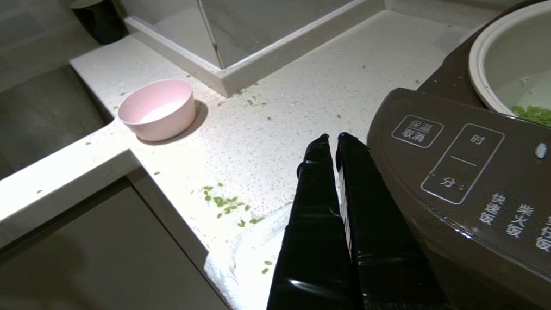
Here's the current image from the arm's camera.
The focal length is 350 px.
Q: Measure the width of the pale pink bowl from the image. (Unit: centimetres) No need to be exact.
A: 12 cm
Q: Work out whether the rice cooker or the pale pink bowl is the more distant one.
A: the pale pink bowl
